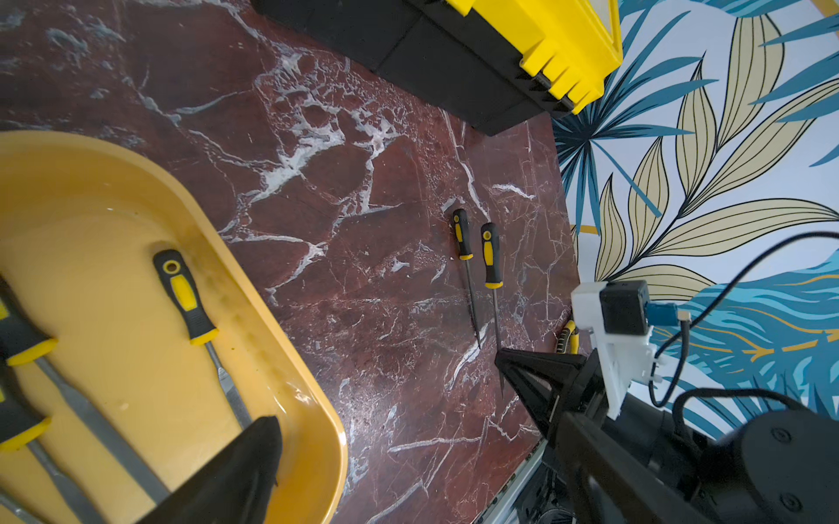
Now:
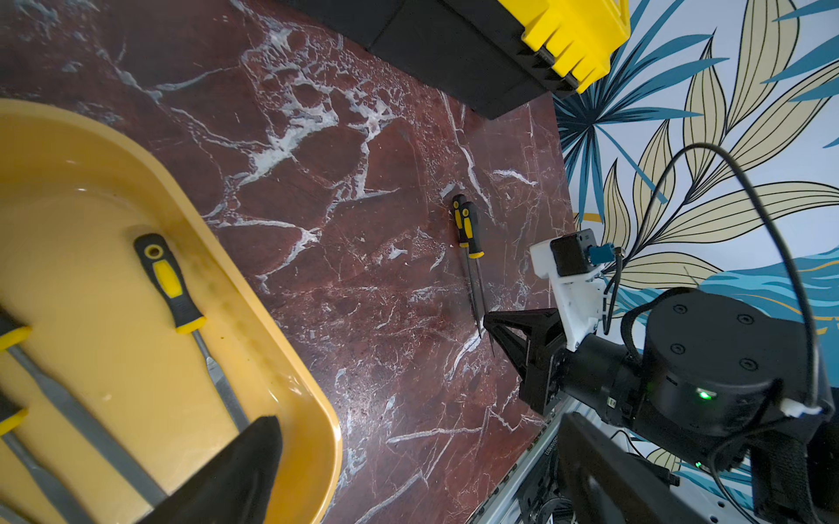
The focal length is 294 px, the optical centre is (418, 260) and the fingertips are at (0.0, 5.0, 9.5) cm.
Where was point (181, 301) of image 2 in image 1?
[195, 314]
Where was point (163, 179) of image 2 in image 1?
[182, 197]
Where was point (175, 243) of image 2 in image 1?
[191, 258]
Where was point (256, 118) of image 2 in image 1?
[268, 138]
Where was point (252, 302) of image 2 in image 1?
[264, 315]
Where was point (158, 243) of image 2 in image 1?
[175, 259]
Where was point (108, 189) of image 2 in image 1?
[130, 208]
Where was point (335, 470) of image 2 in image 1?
[340, 478]
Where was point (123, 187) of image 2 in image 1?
[144, 206]
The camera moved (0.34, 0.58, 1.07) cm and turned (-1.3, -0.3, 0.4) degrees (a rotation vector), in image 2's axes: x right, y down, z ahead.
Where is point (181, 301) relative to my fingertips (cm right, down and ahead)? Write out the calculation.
Match in image 1: (195, 314)
Lens distortion: small
With the camera's turn undone = (195, 314) rotated by (1.3, 0.3, -0.4) degrees = (199, 308)
Shift in x = 199 - 181 = 18 px
Pixels from centre = 199 - 418 = -219 px
Depth = (focal length * move right - pixels from centre * move ahead) / shift = (294 * 0.34 - (-219) * 1.07) / 18 = (99.96 - (-234.33)) / 18 = 334.29 / 18 = 18.6 cm
Right of the camera ≈ -15.1 cm
Down from the camera ≈ 2.4 cm
From the fingertips = (right, down, depth) - fingertips = (-15.1, 2.4, 18.6) - (0.0, 5.0, 9.5) = (-15.1, -2.6, 9.1) cm
Would closing now pinch that exact spot? no
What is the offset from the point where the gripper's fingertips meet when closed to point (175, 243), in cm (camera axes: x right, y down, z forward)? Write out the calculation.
Match in image 1: (191, 258)
Lens distortion: small
With the camera's turn undone = (191, 258) rotated by (1.3, 0.3, -0.4) degrees = (193, 253)
Shift in x = 193 - 175 = 18 px
Pixels from centre = 193 - 418 = -225 px
Depth = (focal length * move right - pixels from centre * move ahead) / shift = (294 * 0.34 - (-225) * 1.07) / 18 = (99.96 - (-240.75)) / 18 = 340.71 / 18 = 18.9 cm
Right of the camera = (x - centre x) * depth / focal length = (175 - 418) * 18.9 / 294 = -15.6 cm
Down from the camera = (y - centre y) * depth / focal length = (243 - 260) * 18.9 / 294 = -1.1 cm
From the fingertips = (right, down, depth) - fingertips = (-15.6, -1.1, 18.9) - (0.0, 5.0, 9.5) = (-15.6, -6.1, 9.4) cm
Would closing now pinch that exact spot? no
